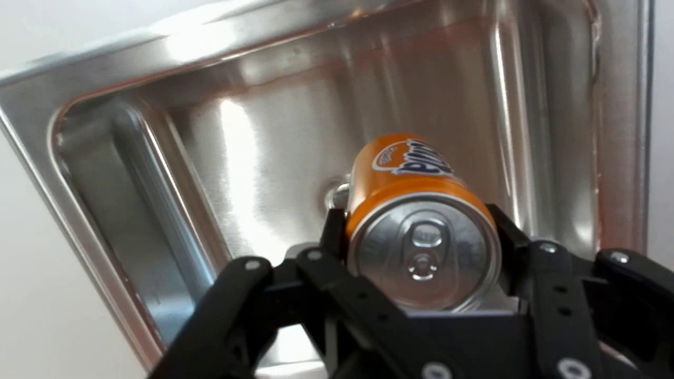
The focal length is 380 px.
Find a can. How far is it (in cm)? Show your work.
Position in the image: (424, 246)
Edges: (347, 220), (494, 223)
Span in the image = sqrt((494 - 347)^2 + (223 - 220)^2) = 147 px
Physical span: about 5.2 cm
Distance = focal length * physical span / span in the image = 380 * 5.2 / 147 = 13.4 cm
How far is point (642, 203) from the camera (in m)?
0.293
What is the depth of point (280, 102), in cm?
40.2
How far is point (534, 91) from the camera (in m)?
0.341
